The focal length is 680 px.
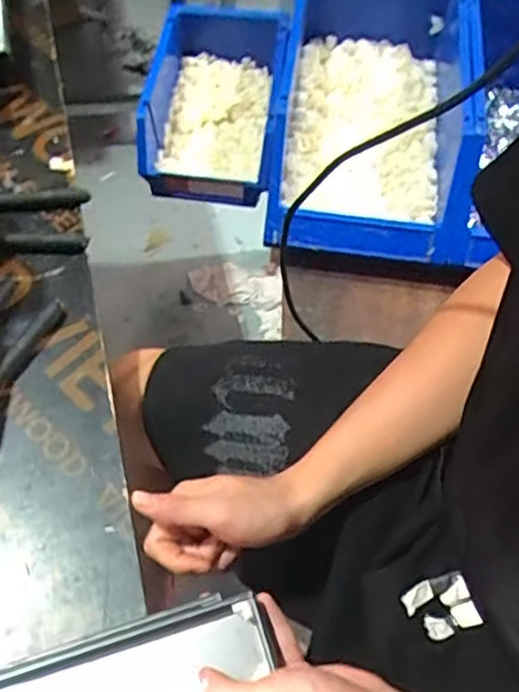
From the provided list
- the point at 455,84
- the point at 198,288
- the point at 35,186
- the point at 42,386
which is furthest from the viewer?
the point at 198,288

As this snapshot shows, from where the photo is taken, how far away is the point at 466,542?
459mm

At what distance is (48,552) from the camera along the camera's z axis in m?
0.49

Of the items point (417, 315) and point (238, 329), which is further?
point (238, 329)

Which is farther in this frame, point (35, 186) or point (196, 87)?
point (196, 87)

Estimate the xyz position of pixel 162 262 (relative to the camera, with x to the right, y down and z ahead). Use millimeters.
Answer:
(-210, -179, 1460)

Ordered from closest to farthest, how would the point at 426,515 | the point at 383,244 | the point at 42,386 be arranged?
the point at 426,515, the point at 42,386, the point at 383,244

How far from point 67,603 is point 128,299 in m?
0.97

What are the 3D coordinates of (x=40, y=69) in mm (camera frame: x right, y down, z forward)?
(-234, -294, 724)

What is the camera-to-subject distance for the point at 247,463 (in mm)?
577

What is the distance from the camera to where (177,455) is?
677 mm

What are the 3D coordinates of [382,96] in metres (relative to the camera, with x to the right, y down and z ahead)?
(0.150, -0.304, 0.832)

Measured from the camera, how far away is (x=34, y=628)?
46.2 cm

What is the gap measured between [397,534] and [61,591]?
0.798 feet

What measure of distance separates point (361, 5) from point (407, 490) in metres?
0.66

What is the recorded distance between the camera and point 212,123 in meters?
0.83

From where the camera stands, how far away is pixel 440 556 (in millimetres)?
465

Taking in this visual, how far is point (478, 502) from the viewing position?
46.1 centimetres

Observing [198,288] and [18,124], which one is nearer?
[18,124]

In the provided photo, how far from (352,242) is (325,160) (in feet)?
0.49

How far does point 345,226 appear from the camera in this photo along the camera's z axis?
28.71 inches

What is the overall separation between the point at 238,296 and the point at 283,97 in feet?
2.42

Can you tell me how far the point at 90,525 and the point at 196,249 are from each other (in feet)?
3.49
